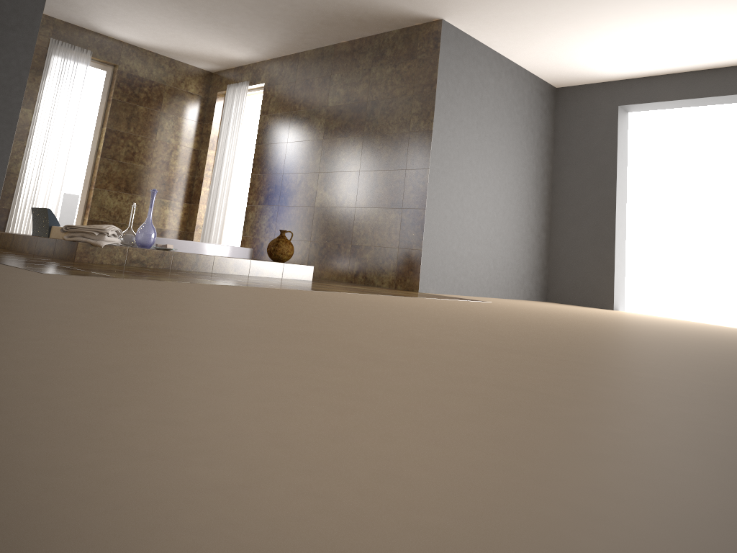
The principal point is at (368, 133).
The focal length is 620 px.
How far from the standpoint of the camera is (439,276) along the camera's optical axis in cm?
553

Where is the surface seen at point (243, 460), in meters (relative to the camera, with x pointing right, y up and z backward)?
(-0.10, -0.26, -0.50)

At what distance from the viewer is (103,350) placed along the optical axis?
92 cm

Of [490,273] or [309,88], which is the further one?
[309,88]

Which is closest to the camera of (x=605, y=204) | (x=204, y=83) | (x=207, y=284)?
(x=207, y=284)

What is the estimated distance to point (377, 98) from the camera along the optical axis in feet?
20.3

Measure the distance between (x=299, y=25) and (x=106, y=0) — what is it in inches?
77.1

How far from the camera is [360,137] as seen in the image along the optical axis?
20.4ft

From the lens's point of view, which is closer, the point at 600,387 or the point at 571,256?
the point at 600,387

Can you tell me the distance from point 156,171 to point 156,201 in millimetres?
365

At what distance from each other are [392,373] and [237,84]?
23.4ft

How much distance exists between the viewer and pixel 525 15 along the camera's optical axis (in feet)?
18.2

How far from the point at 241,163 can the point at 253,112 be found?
709 mm

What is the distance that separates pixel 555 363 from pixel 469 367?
303 millimetres

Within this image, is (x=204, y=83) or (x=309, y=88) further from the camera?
(x=204, y=83)

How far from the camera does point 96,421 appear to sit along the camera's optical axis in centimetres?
56

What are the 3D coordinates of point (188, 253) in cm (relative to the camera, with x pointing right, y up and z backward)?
(-128, -86, -442)

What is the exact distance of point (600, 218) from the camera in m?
6.76

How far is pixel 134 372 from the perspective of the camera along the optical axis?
79cm

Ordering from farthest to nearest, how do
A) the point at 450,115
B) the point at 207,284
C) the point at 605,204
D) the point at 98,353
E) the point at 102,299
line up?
the point at 605,204 > the point at 450,115 > the point at 207,284 > the point at 102,299 > the point at 98,353

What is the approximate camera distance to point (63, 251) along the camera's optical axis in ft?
13.0

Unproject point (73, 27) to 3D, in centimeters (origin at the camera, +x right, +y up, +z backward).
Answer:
(-337, 121, -709)

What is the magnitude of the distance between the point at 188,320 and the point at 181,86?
701 cm
